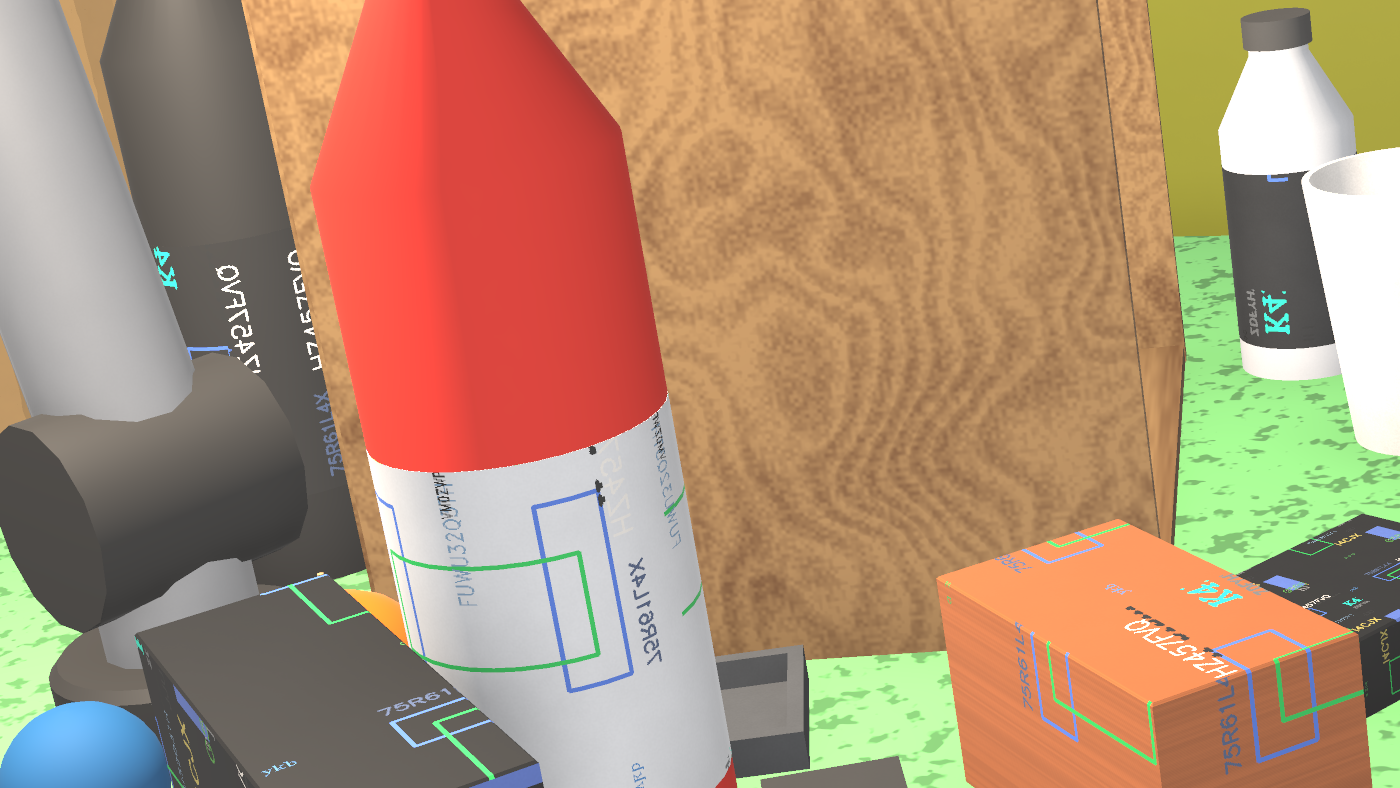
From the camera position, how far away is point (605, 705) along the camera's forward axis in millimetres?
682

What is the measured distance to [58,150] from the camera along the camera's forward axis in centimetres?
86.6

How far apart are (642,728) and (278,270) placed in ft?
1.288

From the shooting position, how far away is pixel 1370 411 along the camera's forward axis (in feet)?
3.241

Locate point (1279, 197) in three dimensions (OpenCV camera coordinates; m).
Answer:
(0.255, -0.087, 1.071)

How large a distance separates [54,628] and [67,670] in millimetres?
156

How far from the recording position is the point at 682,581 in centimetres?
69.6

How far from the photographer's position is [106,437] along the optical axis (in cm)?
86.2

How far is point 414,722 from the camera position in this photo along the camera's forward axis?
0.651 metres

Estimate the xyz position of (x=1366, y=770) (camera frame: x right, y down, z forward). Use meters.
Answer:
(0.186, 0.105, 0.679)

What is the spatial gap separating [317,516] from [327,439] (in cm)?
3.4

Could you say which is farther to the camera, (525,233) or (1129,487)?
(1129,487)

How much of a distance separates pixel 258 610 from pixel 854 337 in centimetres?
22.9

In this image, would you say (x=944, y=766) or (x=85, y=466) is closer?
(x=944, y=766)

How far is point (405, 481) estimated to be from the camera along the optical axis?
67.3 cm

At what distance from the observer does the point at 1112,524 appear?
772mm

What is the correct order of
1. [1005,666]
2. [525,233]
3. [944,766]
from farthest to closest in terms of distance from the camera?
[944,766]
[1005,666]
[525,233]
